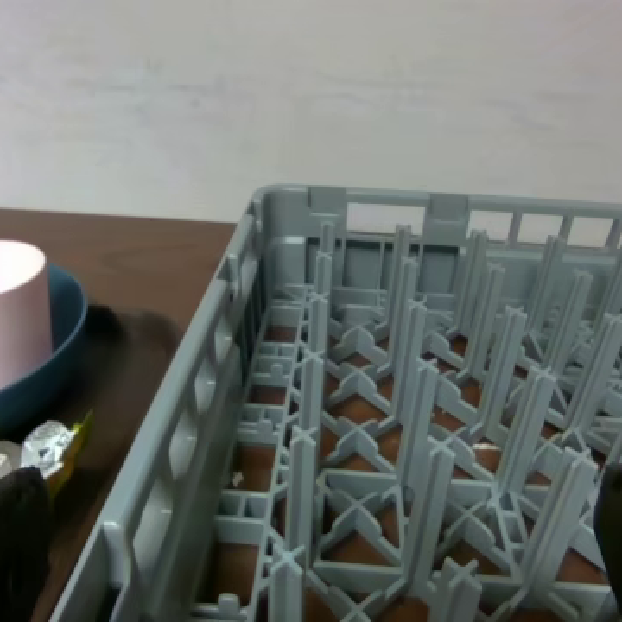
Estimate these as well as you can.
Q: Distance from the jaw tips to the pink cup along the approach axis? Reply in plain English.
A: I'd say 20.6 centimeters.
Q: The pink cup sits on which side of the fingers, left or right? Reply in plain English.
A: Should be left.
